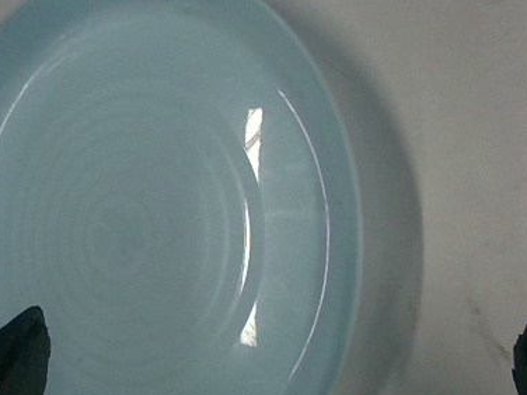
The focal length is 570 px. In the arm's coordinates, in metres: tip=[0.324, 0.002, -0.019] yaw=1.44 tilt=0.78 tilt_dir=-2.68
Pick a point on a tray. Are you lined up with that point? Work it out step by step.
Tray: pixel (143, 234)
Going straight down, the gripper lands at: (369, 307)
Offset right in the picture ≈ -0.075 m
Offset up in the picture ≈ 0.019 m
Picture right, in the arm's axes = (cos(yaw), sin(yaw)) = (cos(1.44), sin(1.44)) = (0.130, 0.991)
Picture up, in the arm's axes = (-sin(yaw), cos(yaw)) = (-0.991, 0.130)
Move = offset right · picture right + offset up · picture up = -0.075 · (0.130, 0.991) + 0.019 · (-0.991, 0.130) = (-0.029, -0.072) m
Target = tip + move = (0.324, 0.002) + (-0.029, -0.072) = (0.295, -0.070) m
Length of the move = √((-0.029)² + (-0.072)²) = 0.078 m
Lined up (within 0.02 m)? 0.078 ≥ 0.02, so no
